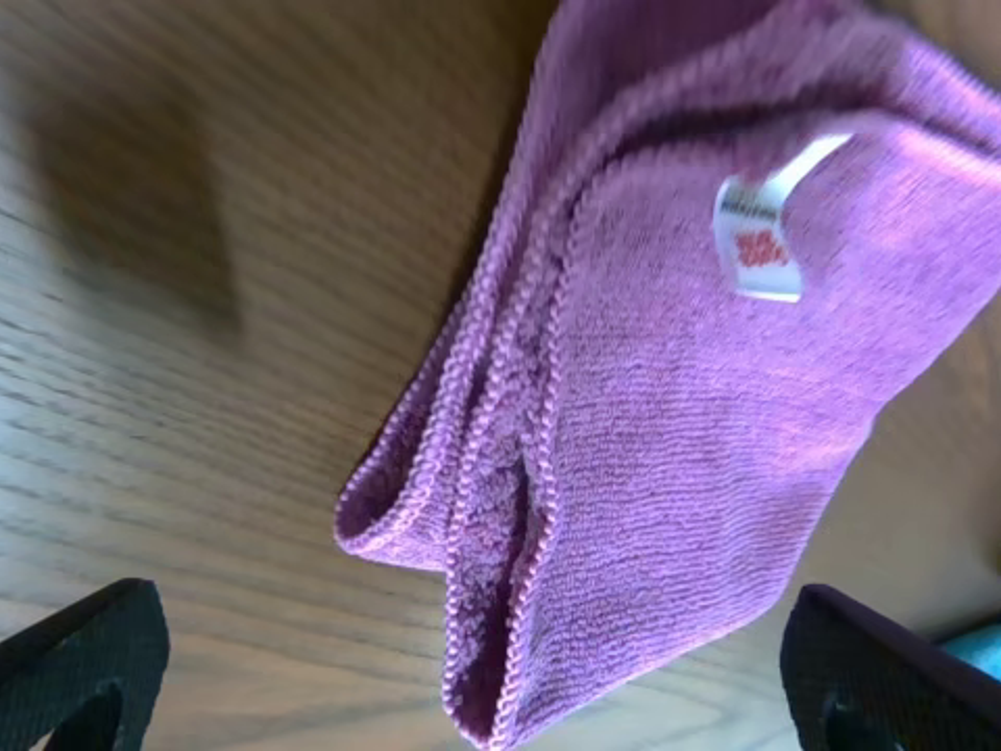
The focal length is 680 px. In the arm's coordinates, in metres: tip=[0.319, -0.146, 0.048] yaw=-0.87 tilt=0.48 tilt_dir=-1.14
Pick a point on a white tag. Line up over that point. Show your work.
White tag: pixel (762, 268)
Going straight down, the gripper lands at: (333, 394)
Offset right in the image ≈ 0.094 m
Offset up in the image ≈ 0.019 m
Image right, in the arm's axes = (cos(yaw), sin(yaw)) = (cos(-0.87), sin(-0.87)) = (0.645, -0.764)
Image up, in the arm's axes = (-sin(yaw), cos(yaw)) = (0.764, 0.645)
Move = offset right × image right + offset up × image up = 0.094 × (0.645, -0.764) + 0.019 × (0.764, 0.645) = (0.075, -0.060) m
Target = tip + move = (0.319, -0.146) + (0.075, -0.060) = (0.394, -0.206) m
Distance to move = √(0.075² + (-0.060)²) = 0.096 m
Lined up to begin with (within 0.02 m)? 0.096 ≥ 0.02, so no
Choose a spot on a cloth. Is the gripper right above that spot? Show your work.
Cloth: pixel (626, 426)
Going straight down, the gripper lands at: (333, 394)
Offset right in the image ≈ 0.060 m
Offset up in the image ≈ -0.013 m
Image right, in the arm's axes = (cos(yaw), sin(yaw)) = (cos(-0.87), sin(-0.87)) = (0.645, -0.764)
Image up, in the arm's axes = (-sin(yaw), cos(yaw)) = (0.764, 0.645)
Move = offset right × image right + offset up × image up = 0.060 × (0.645, -0.764) + (-0.013) × (0.764, 0.645) = (0.029, -0.054) m
Target = tip + move = (0.319, -0.146) + (0.029, -0.054) = (0.348, -0.200) m
Distance to move = √(0.029² + (-0.054)²) = 0.061 m
Lined up (within 0.02 m)? 0.061 ≥ 0.02, so no
